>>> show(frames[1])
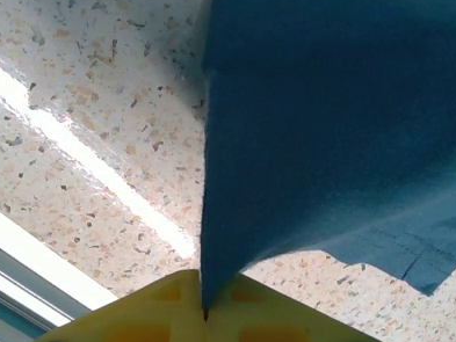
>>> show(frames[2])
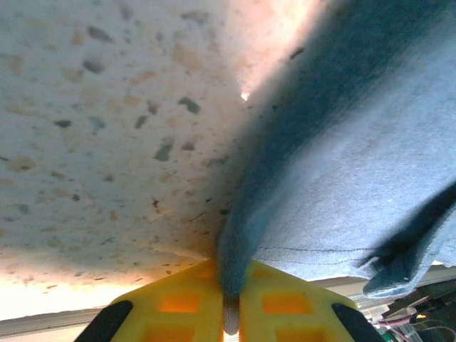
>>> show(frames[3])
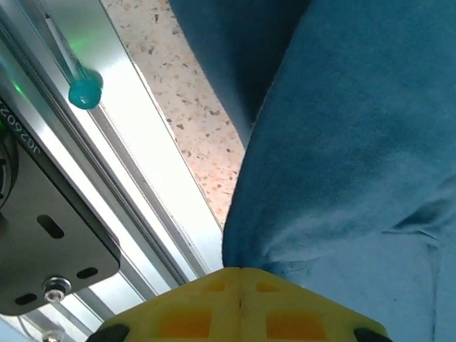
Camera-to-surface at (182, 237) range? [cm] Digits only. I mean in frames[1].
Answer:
16.7
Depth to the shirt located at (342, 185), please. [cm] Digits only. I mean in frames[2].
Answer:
7.9
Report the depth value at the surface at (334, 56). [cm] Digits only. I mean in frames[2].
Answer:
4.7
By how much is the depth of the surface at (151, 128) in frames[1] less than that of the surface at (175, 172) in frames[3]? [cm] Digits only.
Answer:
5.7
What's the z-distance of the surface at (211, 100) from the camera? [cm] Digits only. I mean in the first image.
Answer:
13.7
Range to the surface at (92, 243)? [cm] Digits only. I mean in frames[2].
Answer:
6.5
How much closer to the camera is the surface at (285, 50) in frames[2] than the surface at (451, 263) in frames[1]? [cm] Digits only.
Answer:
16.9
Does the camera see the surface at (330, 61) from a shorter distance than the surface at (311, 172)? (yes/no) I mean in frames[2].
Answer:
yes
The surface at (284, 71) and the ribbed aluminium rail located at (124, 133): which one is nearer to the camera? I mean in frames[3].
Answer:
surface at (284, 71)
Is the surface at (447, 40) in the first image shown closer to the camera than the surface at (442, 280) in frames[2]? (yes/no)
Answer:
yes
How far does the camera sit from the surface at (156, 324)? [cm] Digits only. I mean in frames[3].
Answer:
6.6
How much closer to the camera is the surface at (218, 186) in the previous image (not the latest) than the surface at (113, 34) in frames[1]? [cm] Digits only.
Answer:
6.1
